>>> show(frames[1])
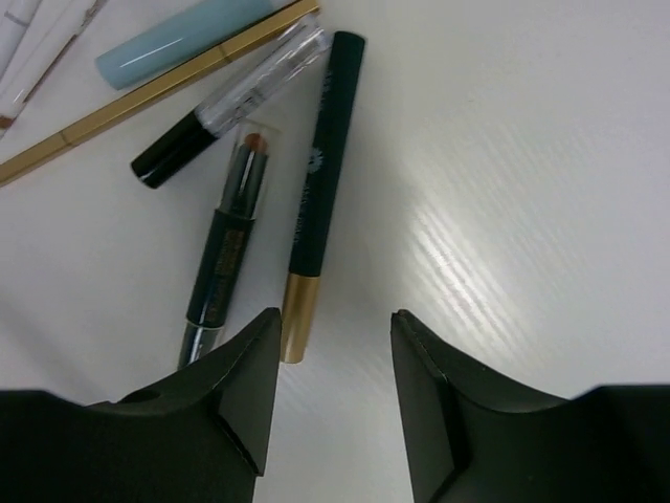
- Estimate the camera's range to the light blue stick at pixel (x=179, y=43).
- 0.154 m
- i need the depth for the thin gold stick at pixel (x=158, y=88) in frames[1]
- 0.161 m
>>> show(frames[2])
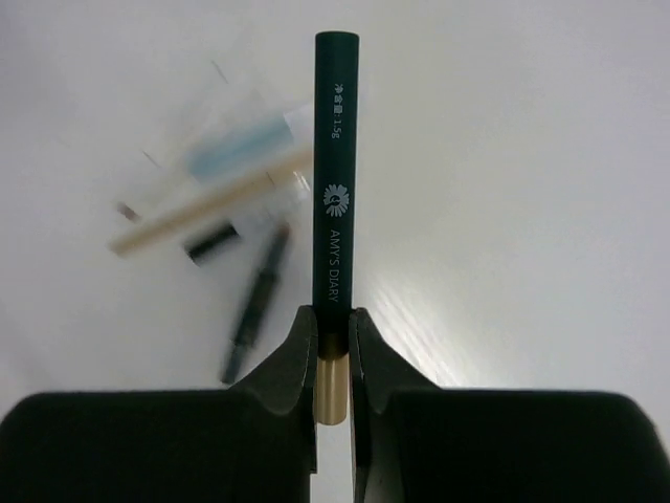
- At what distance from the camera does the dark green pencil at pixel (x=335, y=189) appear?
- 0.125 m
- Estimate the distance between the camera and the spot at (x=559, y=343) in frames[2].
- 0.271 m
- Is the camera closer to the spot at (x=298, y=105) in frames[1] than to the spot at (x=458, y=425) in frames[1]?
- no
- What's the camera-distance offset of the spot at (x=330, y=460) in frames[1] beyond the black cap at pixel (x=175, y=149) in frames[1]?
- 0.037 m
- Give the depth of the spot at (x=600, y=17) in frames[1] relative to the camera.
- 0.154 m
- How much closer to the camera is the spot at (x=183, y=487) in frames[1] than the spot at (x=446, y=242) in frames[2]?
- 0.216 m
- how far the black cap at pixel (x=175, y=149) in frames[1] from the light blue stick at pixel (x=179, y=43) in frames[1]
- 0.039 m
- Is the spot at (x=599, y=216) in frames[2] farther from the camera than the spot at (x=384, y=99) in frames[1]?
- yes
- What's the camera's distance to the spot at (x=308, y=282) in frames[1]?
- 0.168 m
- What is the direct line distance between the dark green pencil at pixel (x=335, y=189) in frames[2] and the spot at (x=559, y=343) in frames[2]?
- 0.221 m
